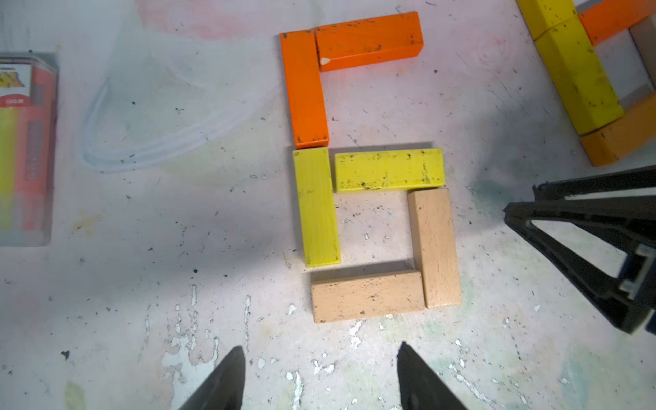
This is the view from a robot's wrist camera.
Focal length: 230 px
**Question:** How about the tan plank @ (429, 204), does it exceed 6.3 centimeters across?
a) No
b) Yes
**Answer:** a)

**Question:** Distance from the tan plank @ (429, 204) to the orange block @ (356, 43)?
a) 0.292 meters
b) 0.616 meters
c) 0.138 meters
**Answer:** c)

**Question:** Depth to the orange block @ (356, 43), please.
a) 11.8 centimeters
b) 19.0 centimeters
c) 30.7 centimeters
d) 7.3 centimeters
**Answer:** b)

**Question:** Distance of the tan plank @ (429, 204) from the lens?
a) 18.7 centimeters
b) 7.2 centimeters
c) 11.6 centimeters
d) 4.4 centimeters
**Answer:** a)

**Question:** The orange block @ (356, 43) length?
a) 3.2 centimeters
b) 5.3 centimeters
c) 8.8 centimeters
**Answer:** c)

